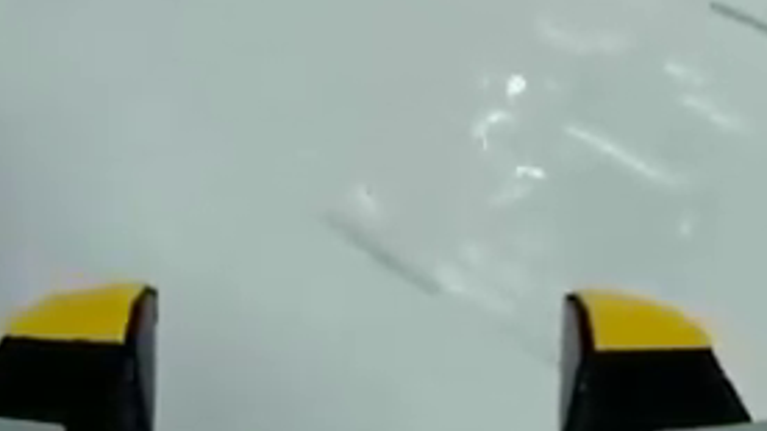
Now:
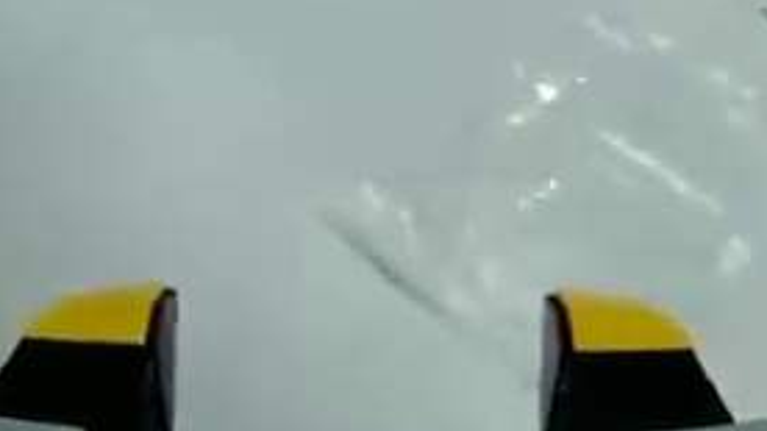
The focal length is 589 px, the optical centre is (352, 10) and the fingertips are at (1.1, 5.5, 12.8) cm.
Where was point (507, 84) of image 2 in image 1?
[483, 94]
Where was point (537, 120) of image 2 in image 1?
[509, 122]
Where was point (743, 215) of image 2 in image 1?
[715, 196]
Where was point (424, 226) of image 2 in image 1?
[415, 222]
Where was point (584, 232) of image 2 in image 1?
[566, 218]
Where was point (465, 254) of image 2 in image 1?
[462, 240]
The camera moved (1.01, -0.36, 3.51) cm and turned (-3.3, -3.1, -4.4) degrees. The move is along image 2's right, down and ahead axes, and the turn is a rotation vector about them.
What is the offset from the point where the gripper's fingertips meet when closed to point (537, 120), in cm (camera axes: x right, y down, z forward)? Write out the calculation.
Match in image 1: (509, 122)
Lens distortion: small
With the camera's turn undone = (509, 122) rotated by (3.3, 3.1, 4.4) degrees = (534, 102)
Disparity in y = 102 − 120 = -18 px
Pixels from centre = 102 − 10 = 92 px
Depth = (focal length × move down − pixels from centre × move ahead) / disparity = (589 × (-0.36) − 92 × 3.51) / (-18) = (-212.04 − 322.92) / (-18) = -534.96 / (-18) = 29.7 cm
Right of the camera ≈ 9.8 cm
Down from the camera ≈ 5.9 cm
From the fingertips = (right, down, depth) − fingertips = (9.8, 5.9, 29.7) − (1.1, 5.5, 12.8) = (8.7, 0.4, 16.9) cm
Between the fingers? no
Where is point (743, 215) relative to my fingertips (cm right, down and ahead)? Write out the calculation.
Match in image 1: (715, 196)
Lens distortion: too large to triangulate
Estimated depth ≈ 24.3 cm
Right of the camera ≈ 20.3 cm
Down from the camera ≈ 10.7 cm
From the fingertips = (right, down, depth) − fingertips = (20.3, 10.7, 24.3) − (1.1, 5.5, 12.8) = (19.2, 5.2, 11.5) cm
Between the fingers? no
